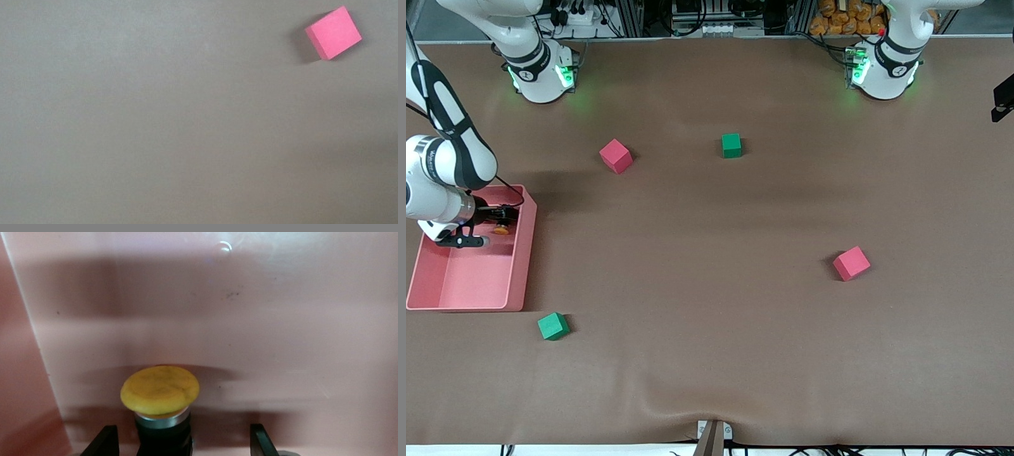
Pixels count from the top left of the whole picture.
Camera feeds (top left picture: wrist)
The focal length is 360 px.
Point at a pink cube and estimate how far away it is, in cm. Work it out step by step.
Location: (334, 34)
Opposite edges: (323, 17), (344, 51)
Size in pixels = √((344 − 323)² + (51 − 17)²) = 40 px
Physical size ≈ 6.2 cm
Depth = focal length × physical size ÷ size in pixels = 360 × 6.2 ÷ 40 = 55.8 cm
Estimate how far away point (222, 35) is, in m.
0.606
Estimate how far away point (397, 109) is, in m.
0.630
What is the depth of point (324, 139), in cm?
64.2
